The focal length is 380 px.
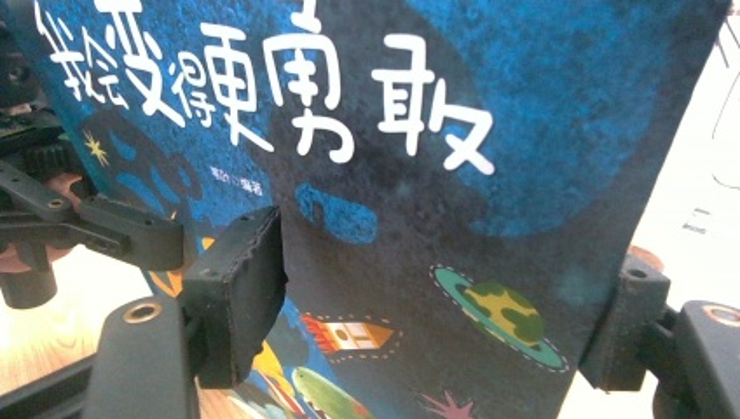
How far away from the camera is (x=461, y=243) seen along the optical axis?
71 mm

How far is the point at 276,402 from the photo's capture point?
201 mm

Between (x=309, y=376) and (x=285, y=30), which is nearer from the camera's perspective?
(x=285, y=30)

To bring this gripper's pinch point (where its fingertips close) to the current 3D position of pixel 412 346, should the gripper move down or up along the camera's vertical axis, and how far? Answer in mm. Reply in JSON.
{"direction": "down", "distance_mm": 27}

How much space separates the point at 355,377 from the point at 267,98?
0.321 feet

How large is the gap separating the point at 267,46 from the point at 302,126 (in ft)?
0.065

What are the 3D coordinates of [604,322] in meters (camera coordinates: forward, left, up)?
(0.068, -0.042, -0.020)

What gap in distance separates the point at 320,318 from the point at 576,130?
0.307 feet

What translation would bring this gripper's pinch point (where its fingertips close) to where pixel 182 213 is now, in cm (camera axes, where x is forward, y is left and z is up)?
(3.9, 8.4, 0.5)

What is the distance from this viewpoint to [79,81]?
0.487 feet

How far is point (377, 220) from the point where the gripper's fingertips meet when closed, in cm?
3.4

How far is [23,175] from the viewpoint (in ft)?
0.524

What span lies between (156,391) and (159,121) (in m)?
0.089

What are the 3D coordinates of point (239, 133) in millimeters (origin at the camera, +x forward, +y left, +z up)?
(91, 31, 18)

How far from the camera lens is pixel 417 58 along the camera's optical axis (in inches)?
2.34

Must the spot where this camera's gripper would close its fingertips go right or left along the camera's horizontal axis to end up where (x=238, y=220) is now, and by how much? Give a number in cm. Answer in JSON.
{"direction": "left", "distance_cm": 4.0}

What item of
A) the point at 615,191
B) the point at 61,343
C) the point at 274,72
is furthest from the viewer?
the point at 61,343

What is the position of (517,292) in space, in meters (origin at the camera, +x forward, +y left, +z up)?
(0.070, -0.027, -0.015)

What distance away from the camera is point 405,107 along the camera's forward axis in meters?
0.073

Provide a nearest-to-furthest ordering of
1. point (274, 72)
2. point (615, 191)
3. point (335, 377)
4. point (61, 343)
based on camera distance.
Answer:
1. point (615, 191)
2. point (274, 72)
3. point (335, 377)
4. point (61, 343)

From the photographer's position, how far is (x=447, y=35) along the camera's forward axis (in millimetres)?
55

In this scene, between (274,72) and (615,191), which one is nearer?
(615,191)

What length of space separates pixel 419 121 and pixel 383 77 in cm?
1.5

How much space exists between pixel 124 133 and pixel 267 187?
93 mm

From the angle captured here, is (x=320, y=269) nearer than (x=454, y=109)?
No

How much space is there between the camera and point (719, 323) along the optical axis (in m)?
0.061

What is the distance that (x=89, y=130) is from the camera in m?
0.164
